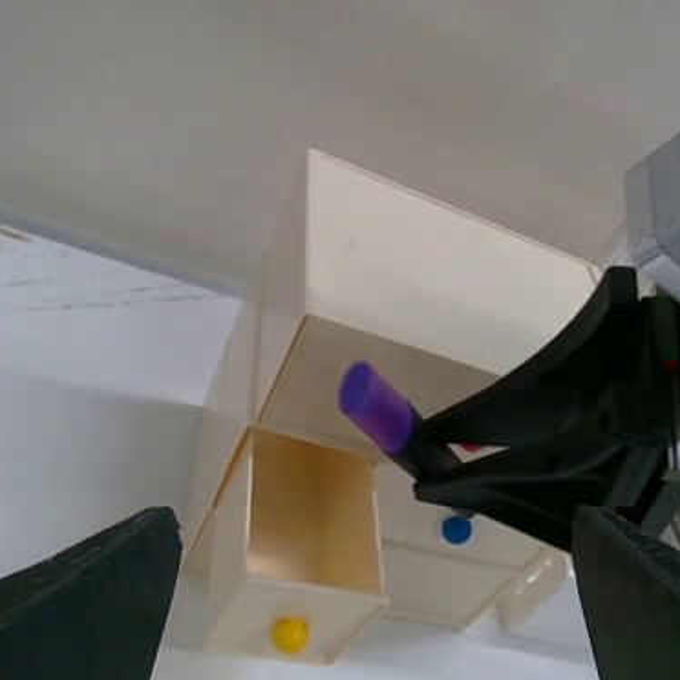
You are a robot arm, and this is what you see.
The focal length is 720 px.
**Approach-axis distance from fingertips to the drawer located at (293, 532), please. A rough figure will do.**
Ignoring sideways offset, the drawer located at (293, 532) is ahead of the fingertips along the approach axis by 6 inches.

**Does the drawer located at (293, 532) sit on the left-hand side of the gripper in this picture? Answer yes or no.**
yes

